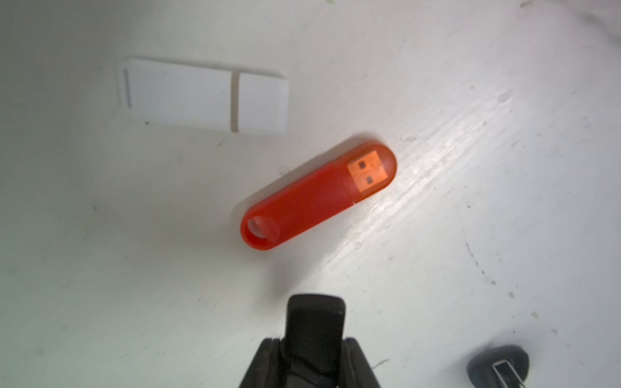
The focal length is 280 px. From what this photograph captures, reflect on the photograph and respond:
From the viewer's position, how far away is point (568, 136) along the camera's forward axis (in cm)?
10.1

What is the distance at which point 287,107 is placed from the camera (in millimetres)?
96

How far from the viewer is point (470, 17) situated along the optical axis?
0.088 metres

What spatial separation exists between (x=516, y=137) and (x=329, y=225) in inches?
3.02

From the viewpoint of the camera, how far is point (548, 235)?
0.116 m

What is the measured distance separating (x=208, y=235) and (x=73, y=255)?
0.198 ft

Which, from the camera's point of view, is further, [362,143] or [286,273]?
[286,273]

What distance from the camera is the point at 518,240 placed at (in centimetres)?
11.7

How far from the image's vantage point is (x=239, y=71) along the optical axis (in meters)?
0.095

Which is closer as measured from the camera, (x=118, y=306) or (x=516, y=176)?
(x=516, y=176)

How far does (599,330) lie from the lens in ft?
0.444

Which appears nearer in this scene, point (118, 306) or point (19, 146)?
point (19, 146)

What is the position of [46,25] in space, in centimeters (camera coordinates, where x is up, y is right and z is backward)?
(5.1, -8.5, -9.0)

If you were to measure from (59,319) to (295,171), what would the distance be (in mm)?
133

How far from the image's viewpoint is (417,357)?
142mm

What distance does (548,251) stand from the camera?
11.9cm

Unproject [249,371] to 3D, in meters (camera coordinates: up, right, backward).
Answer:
(-0.046, -0.017, -0.077)

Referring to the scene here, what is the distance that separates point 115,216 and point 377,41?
0.118m

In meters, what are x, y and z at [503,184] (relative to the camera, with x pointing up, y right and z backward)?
(0.003, 0.076, -0.108)

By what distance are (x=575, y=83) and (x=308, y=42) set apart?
0.093 meters

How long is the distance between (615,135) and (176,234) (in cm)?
17.4
